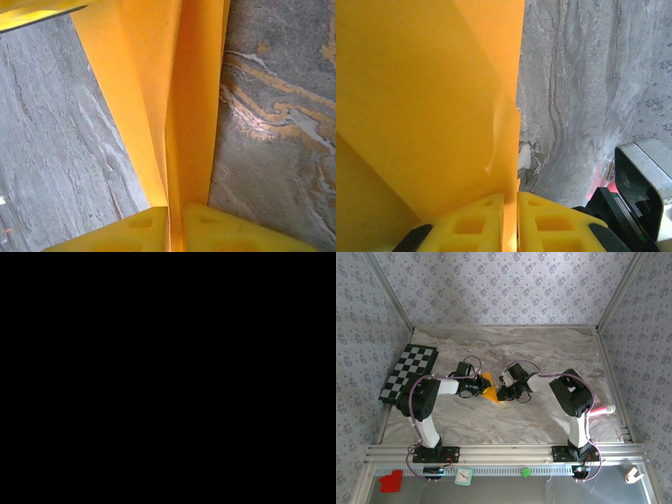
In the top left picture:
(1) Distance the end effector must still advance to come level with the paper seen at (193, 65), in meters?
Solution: 0.005
